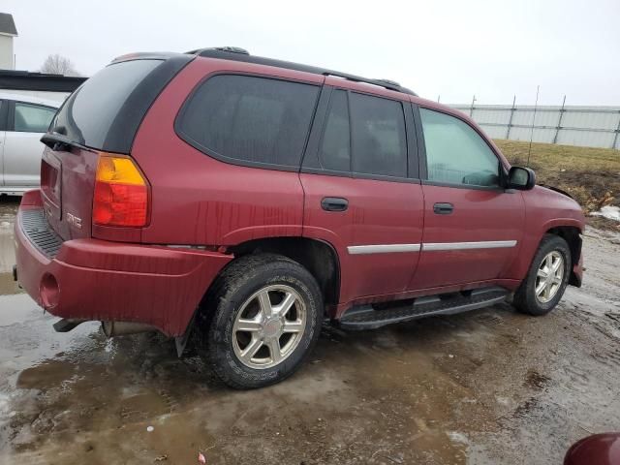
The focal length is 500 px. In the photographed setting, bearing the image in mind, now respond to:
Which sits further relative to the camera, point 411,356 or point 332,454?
point 411,356

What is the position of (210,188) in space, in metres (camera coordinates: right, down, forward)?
(-0.50, -0.22, 2.54)

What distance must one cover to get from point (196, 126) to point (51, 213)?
3.64 feet

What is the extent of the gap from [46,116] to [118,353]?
17.9ft

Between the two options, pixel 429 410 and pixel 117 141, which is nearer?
pixel 117 141

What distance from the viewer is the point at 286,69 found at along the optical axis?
2984 mm

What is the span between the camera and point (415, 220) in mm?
3412

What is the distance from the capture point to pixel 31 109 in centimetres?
728

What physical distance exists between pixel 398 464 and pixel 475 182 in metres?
2.29

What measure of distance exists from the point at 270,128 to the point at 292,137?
5.5 inches

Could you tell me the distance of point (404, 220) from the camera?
3.35 meters

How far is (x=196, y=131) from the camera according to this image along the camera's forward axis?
2574 millimetres

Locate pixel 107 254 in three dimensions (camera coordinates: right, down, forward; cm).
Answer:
(-95, 10, 236)

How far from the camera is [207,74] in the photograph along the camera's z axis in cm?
264

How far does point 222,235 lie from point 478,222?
215 cm

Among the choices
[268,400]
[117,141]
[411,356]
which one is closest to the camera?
[117,141]

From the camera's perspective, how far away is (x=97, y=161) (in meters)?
2.40

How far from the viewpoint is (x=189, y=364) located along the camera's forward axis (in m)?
3.17

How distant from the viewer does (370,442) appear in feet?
8.41

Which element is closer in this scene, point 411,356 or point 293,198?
point 293,198

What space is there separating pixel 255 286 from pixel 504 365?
6.66 feet

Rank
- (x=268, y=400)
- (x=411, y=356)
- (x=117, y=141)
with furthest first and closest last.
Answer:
(x=411, y=356) → (x=268, y=400) → (x=117, y=141)

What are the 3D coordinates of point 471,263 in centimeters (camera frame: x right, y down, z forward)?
(127, 25, 396)
